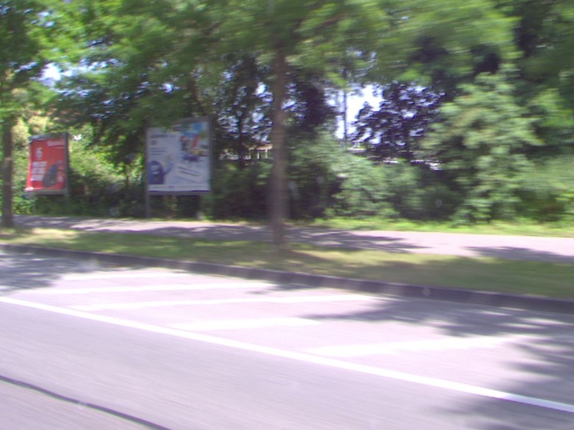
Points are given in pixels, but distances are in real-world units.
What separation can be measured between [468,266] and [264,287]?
3333mm

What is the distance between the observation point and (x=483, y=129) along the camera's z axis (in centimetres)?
1443

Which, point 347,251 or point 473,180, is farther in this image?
point 473,180

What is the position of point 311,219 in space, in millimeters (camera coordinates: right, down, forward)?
(791, 140, 17569)

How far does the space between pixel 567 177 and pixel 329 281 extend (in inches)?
309

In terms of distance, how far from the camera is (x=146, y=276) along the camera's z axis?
1015 centimetres

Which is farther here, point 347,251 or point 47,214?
point 47,214

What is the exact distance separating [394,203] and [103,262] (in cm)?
798

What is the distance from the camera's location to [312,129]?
18768mm

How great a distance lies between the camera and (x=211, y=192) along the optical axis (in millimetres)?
22085

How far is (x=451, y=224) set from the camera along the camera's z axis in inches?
549

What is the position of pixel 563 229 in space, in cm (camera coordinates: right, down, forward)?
(636, 36, 1258)

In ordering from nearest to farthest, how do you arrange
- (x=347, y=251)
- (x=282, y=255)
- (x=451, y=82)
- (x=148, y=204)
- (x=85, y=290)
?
1. (x=85, y=290)
2. (x=282, y=255)
3. (x=347, y=251)
4. (x=451, y=82)
5. (x=148, y=204)

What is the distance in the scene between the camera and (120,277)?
999cm

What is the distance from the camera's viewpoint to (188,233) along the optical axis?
16013mm

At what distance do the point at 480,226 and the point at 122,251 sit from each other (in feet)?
26.2

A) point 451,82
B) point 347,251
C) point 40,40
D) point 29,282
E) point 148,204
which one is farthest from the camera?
point 148,204

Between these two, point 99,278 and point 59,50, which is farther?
point 59,50

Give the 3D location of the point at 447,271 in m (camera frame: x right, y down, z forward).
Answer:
(2.52, 0.86, 8.86)

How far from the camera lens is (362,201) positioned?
55.3 ft

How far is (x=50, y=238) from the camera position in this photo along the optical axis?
15507 millimetres

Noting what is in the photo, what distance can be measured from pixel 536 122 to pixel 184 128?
12.9 metres

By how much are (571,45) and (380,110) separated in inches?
772
